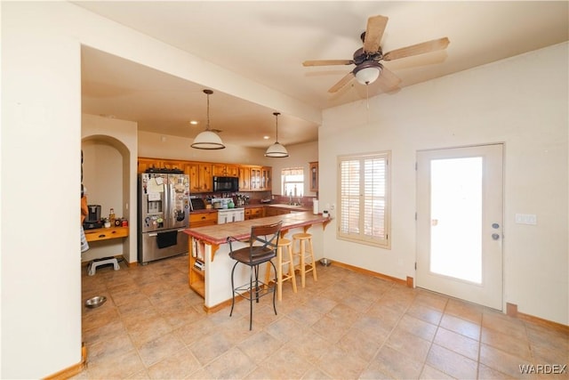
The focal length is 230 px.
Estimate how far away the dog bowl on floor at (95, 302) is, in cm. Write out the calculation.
Edge pixels: (84, 305), (106, 298)
Real span ≈ 30.2 cm
Apparent span = √((106 − 84)² + (305 − 298)²) = 23 px
Distance from the camera = focal length × real span / apparent span = 230 × 30.2 / 23 = 302.0 cm
